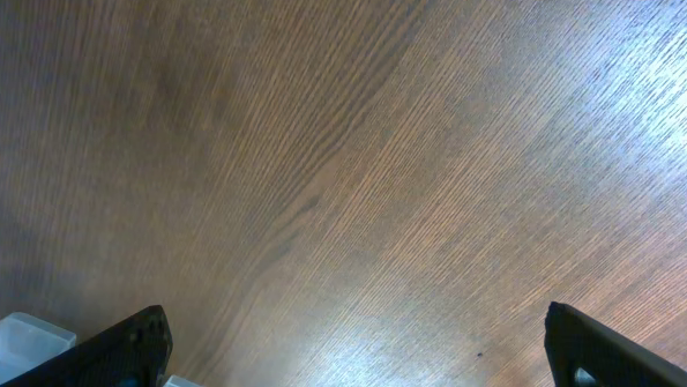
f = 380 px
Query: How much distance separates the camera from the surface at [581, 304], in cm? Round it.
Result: about 29 centimetres
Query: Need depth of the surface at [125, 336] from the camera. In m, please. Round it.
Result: about 0.08 metres
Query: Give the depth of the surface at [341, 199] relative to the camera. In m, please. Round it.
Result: about 0.28 metres
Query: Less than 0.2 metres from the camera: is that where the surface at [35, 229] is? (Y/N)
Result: N
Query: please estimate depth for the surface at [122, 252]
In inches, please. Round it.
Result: about 13 inches
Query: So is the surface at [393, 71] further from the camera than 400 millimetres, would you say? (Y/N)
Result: N
